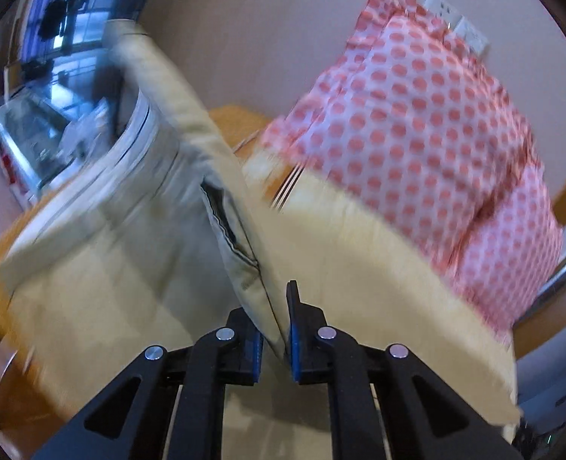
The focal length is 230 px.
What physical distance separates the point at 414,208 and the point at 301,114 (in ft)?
0.935

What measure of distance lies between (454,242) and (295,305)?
499 mm

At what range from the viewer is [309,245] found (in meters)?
0.287

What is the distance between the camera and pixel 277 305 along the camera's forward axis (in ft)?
0.281

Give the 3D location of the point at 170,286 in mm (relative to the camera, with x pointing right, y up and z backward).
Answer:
(-89, -45, -166)

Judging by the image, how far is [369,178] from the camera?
39.2cm

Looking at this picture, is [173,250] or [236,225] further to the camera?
[173,250]

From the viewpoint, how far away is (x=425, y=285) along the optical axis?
36.2cm

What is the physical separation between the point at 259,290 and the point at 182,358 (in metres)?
0.038

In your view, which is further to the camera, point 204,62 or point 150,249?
point 204,62

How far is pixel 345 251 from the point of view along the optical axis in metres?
0.311

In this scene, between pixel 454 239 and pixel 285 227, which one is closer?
pixel 285 227

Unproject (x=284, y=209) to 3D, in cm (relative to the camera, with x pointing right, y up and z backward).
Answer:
(0.2, 2.7, -30.9)

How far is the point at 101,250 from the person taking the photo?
6.07 inches

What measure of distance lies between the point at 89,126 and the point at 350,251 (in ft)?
2.175

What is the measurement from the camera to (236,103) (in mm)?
516

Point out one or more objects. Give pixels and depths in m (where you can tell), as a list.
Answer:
- khaki pants (134,226)
- pale yellow bedspread (372,270): 0.312 m

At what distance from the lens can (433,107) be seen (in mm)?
315
